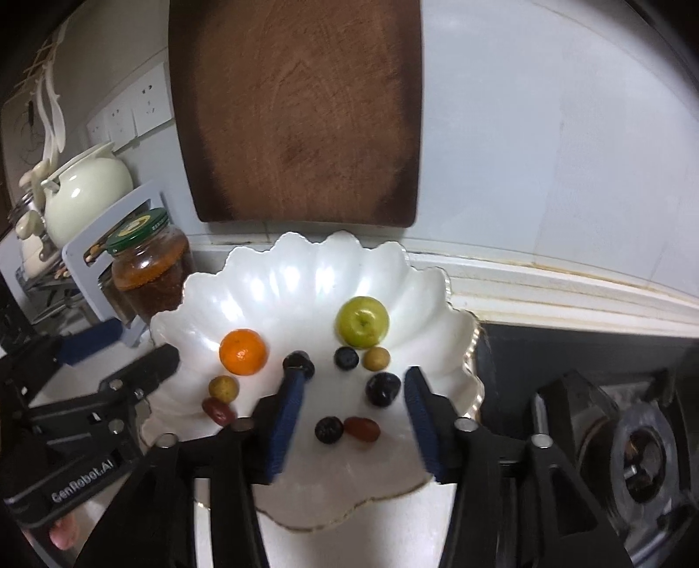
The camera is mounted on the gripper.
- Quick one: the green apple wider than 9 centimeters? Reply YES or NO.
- NO
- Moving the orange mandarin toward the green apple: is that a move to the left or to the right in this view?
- right
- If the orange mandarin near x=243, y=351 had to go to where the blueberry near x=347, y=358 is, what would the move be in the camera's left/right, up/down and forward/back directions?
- right 9.0 centimeters, down 0.6 centimeters, forward 1.2 centimeters
